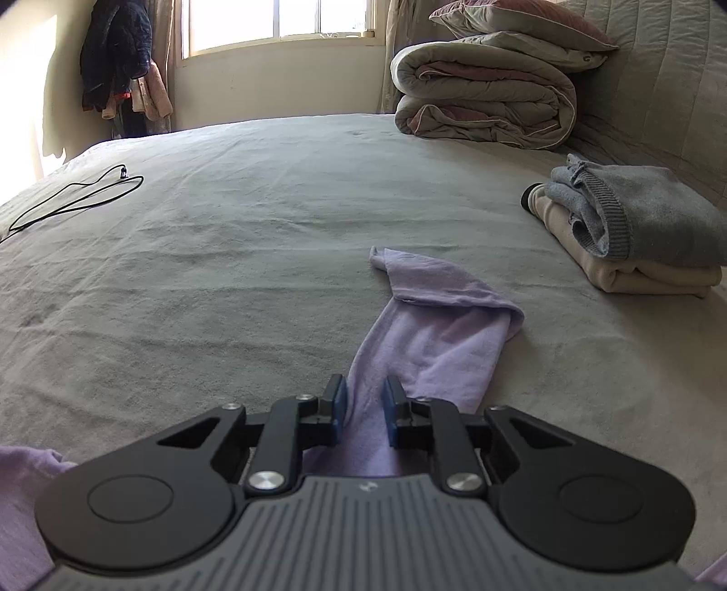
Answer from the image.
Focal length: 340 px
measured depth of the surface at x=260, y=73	183.1 cm
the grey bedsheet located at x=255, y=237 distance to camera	29.8 cm
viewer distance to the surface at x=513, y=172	50.3 cm
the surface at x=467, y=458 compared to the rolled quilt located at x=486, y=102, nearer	the surface at x=467, y=458
